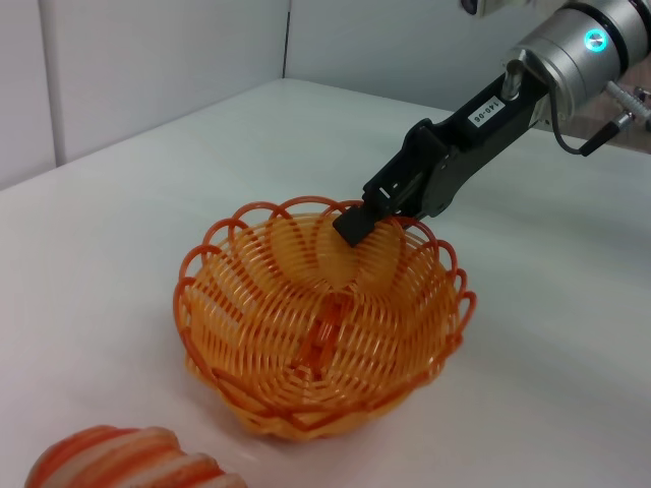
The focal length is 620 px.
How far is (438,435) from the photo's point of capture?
276 millimetres

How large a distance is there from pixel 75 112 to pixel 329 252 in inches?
10.09

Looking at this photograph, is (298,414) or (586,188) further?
(586,188)

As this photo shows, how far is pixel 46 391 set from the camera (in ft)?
0.894

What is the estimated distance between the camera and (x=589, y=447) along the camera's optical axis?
0.280 m

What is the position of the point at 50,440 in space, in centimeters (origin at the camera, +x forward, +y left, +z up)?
(24.9, 10.7, -7.7)

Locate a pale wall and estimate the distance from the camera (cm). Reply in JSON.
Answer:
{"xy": [153, 61], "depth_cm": 54.9}

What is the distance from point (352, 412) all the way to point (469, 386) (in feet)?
0.328

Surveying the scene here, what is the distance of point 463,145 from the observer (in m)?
0.319

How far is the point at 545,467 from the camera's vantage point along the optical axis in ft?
0.875

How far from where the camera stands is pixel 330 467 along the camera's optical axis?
253 millimetres

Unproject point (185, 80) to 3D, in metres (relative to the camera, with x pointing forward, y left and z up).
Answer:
(0.605, 0.129, 0.162)

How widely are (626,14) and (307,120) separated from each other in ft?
1.294

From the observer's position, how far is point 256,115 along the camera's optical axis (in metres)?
0.655

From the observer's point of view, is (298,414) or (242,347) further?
(242,347)

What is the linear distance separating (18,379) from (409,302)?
0.190 meters

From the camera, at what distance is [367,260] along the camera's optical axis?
34.8 centimetres

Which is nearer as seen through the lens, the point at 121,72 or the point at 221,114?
the point at 121,72
